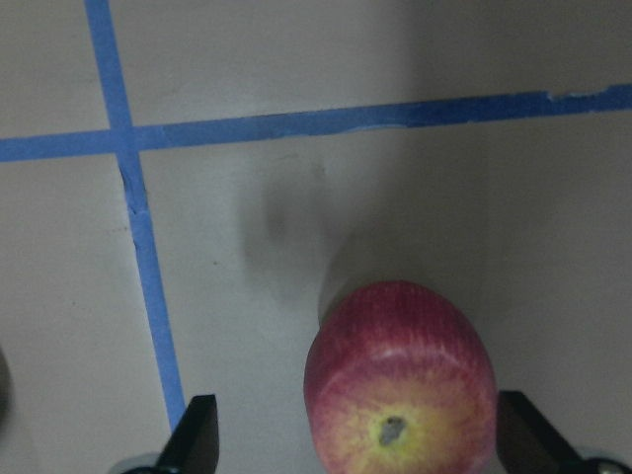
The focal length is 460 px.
Quick one: depth of point [173, 144]? ~19.5 cm
Let me know the depth of point [424, 267]. ~20.6 cm
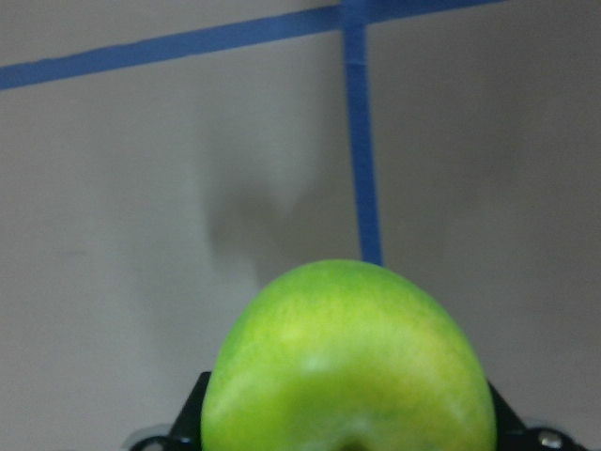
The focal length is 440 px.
Quick one: depth of point [65, 127]? ~19.8 cm
Let me know the depth of point [411, 352]. ~12.9 cm
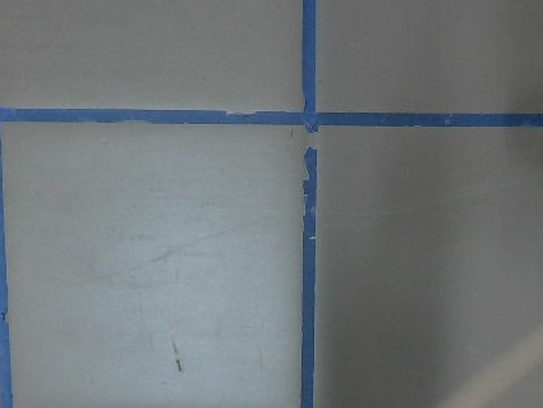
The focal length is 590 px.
Quick one: depth of point [61, 35]? ~45.8 cm
Let me know the depth of point [130, 77]. ~45.7 cm
